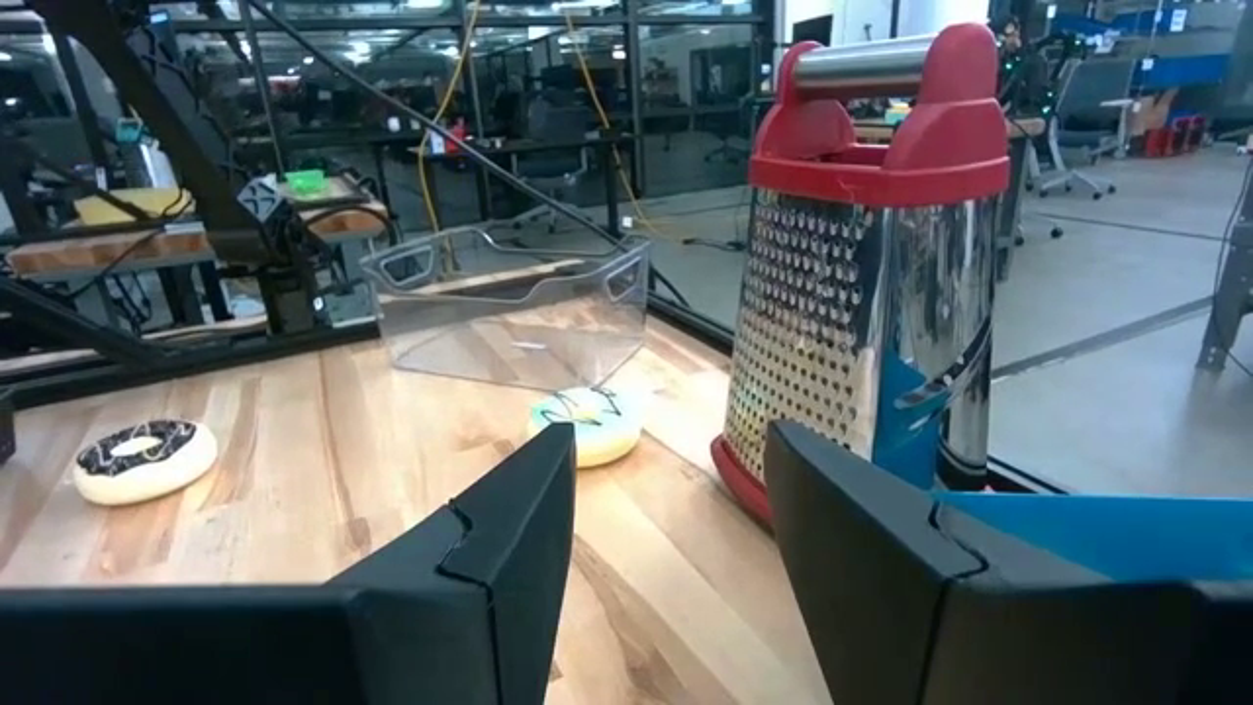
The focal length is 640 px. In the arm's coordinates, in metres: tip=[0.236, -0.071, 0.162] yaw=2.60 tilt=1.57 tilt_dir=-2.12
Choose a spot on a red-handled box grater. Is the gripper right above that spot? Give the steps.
Red-handled box grater: at (874, 255)
Where the gripper would land: below the image
Error right in the image ≈ 0.096 m
Error up in the image ≈ 0.176 m
Image right, in the arm's axes = (cos(yaw), sin(yaw)) = (cos(2.60), sin(2.60)) = (-0.857, 0.516)
Image up, in the arm's axes = (-sin(yaw), cos(yaw)) = (-0.516, -0.857)
Move = error right · image right + error up · image up = 0.096 · (-0.857, 0.516) + 0.176 · (-0.516, -0.857) = (-0.173, -0.101) m
Target = tip + move = (0.236, -0.071) + (-0.173, -0.101) = (0.063, -0.172) m
Distance to move = √((-0.173)² + (-0.101)²) = 0.200 m
Lined up (within 0.02 m)? 0.200 ≥ 0.02, so no
